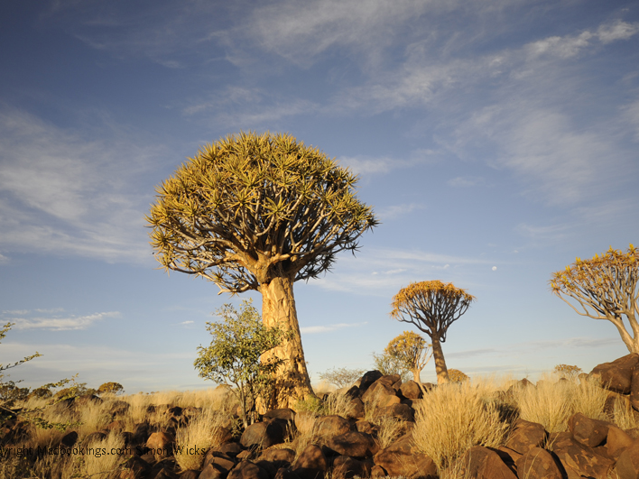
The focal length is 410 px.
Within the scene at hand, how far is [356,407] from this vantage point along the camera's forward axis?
9.77 metres

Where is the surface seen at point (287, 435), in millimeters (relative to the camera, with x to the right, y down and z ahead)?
(-682, 4093, 8575)

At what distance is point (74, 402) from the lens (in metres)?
12.9

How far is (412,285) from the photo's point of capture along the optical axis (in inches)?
837

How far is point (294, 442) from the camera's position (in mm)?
7918

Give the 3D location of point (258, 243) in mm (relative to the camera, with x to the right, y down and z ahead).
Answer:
(-1789, 103, 11903)

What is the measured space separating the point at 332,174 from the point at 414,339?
1218 centimetres

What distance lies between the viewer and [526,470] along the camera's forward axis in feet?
18.3

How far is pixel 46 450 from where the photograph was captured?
7.96m

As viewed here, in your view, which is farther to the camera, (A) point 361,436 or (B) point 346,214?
(B) point 346,214

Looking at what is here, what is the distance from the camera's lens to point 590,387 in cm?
933

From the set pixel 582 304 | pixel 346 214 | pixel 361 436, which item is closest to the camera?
pixel 361 436

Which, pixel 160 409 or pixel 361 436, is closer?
pixel 361 436

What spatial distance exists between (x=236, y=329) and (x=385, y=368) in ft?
45.8

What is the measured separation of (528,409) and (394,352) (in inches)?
548

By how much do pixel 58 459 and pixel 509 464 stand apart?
758 centimetres

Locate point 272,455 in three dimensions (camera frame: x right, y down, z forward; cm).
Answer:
(-78, 353, 668)

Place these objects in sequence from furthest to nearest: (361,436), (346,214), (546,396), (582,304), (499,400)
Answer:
(582,304) → (346,214) → (499,400) → (546,396) → (361,436)

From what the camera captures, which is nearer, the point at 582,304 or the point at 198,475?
the point at 198,475

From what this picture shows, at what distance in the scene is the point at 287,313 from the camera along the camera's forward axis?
1160cm

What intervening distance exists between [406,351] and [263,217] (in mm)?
13193

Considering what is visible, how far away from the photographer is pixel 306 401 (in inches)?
409

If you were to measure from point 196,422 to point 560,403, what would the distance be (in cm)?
739
